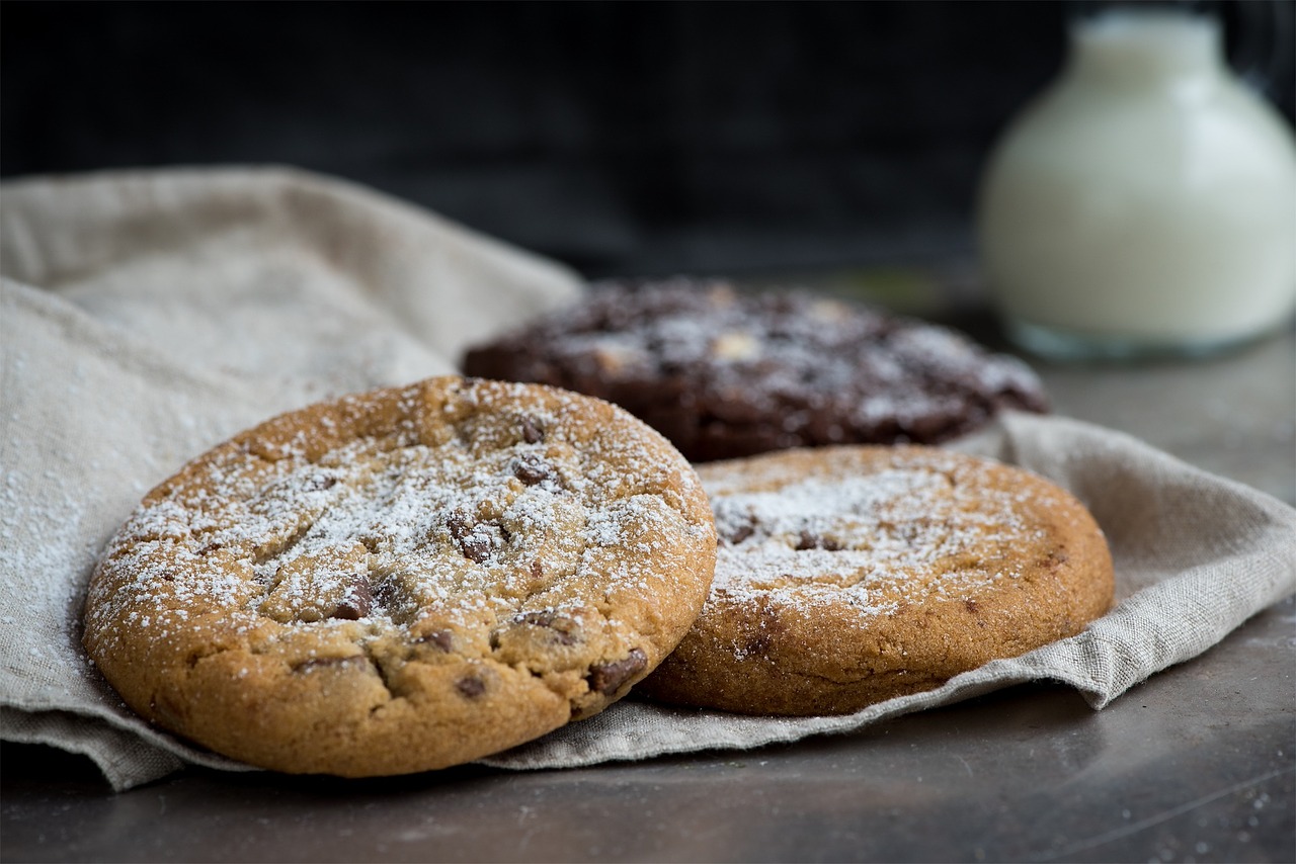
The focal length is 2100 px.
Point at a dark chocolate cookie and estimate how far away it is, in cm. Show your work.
Position in the image: (764, 368)
Endpoints: (475, 347), (1045, 399)
Size in the image = sqrt((1045 - 475)^2 + (399 - 347)^2) = 572 px
Physical size ≈ 11.2 cm
Distance = focal length * physical size / size in the image = 2100 * 11.2 / 572 = 41.1 cm
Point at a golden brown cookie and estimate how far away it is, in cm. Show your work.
Position in the image: (406, 579)
Endpoints: (84, 641), (707, 522)
Size in the image = sqrt((707 - 84)^2 + (641 - 522)^2) = 634 px
Physical size ≈ 8.6 cm
Distance = focal length * physical size / size in the image = 2100 * 8.6 / 634 = 28.5 cm
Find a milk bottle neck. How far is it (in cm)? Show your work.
Position in the image: (1146, 50)
Endpoints: (1070, 52), (1221, 49)
Size in the image = sqrt((1221 - 1070)^2 + (52 - 49)^2) = 151 px
Physical size ≈ 3.4 cm
Distance = focal length * physical size / size in the image = 2100 * 3.4 / 151 = 47.3 cm
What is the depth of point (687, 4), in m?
0.596
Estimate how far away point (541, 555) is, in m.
0.286
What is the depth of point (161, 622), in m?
0.281
